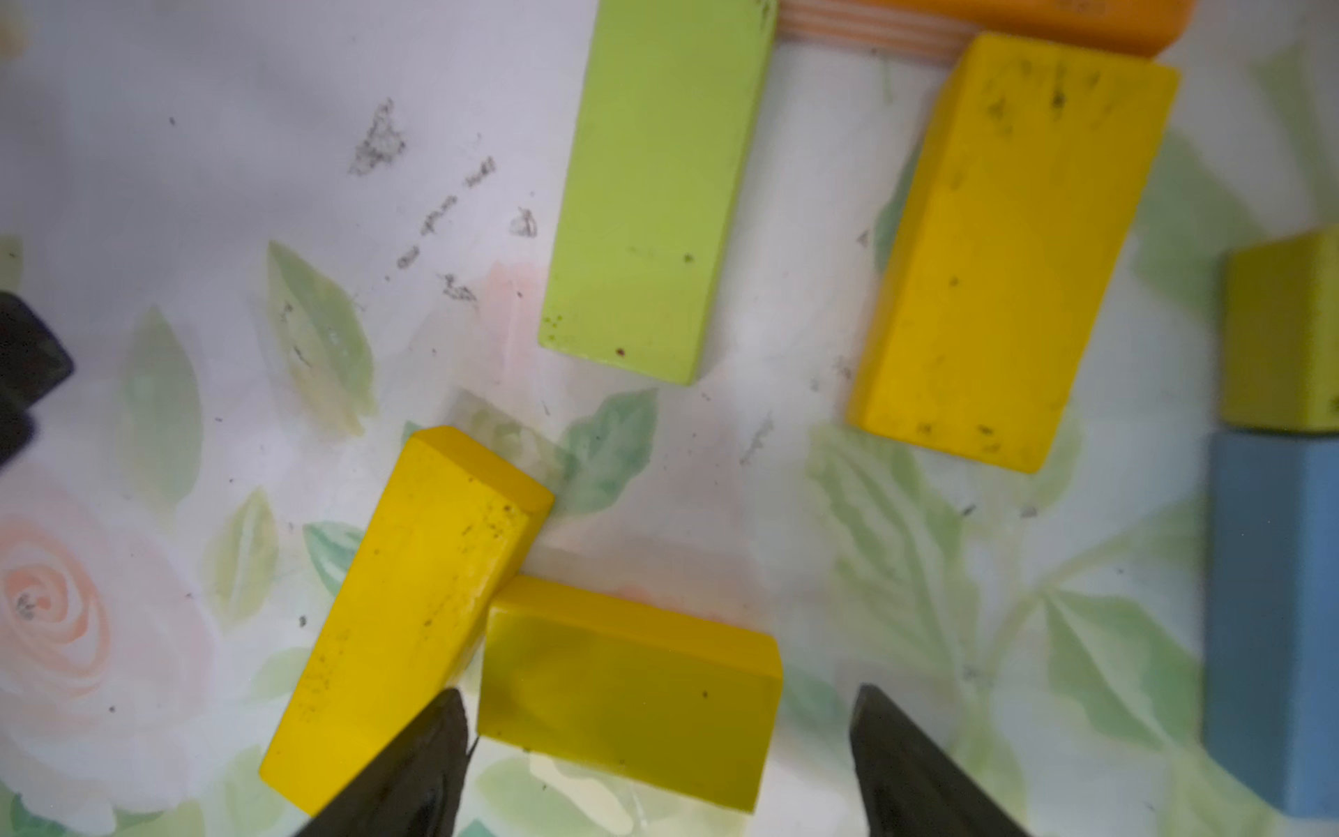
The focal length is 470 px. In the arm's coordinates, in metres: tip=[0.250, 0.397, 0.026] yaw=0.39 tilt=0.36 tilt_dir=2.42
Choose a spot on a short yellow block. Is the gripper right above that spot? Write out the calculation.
Short yellow block: at (630, 695)
Going straight down, the gripper lands at: (661, 701)
Gap right in the picture: about -0.006 m
Gap up in the picture: about 0.001 m
Picture right, in the arm's axes = (cos(yaw), sin(yaw)) = (cos(0.39), sin(0.39)) = (0.925, 0.380)
Picture up, in the arm's axes = (-sin(yaw), cos(yaw)) = (-0.380, 0.925)
Move = gap right * picture right + gap up * picture up = -0.006 * (0.925, 0.380) + 0.001 * (-0.380, 0.925) = (-0.006, -0.001) m
New position = tip + move = (0.250, 0.397) + (-0.006, -0.001) = (0.244, 0.396) m
Distance to move = sqrt((-0.006)^2 + (-0.001)^2) = 0.006 m
Lined up (within 0.02 m)? 0.006 < 0.02, so yes
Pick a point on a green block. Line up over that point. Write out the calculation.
Green block: at (652, 181)
Going straight down, the gripper lands at: (661, 701)
Gap right in the picture: about -0.002 m
Gap up in the picture: about 0.093 m
Picture right, in the arm's axes = (cos(yaw), sin(yaw)) = (cos(0.39), sin(0.39)) = (0.925, 0.380)
Picture up, in the arm's axes = (-sin(yaw), cos(yaw)) = (-0.380, 0.925)
Move = gap right * picture right + gap up * picture up = -0.002 * (0.925, 0.380) + 0.093 * (-0.380, 0.925) = (-0.037, 0.085) m
New position = tip + move = (0.250, 0.397) + (-0.037, 0.085) = (0.213, 0.482) m
Distance to move = sqrt((-0.037)^2 + 0.085^2) = 0.093 m
Lined up to begin with (within 0.02 m)? 0.093 >= 0.02, so no
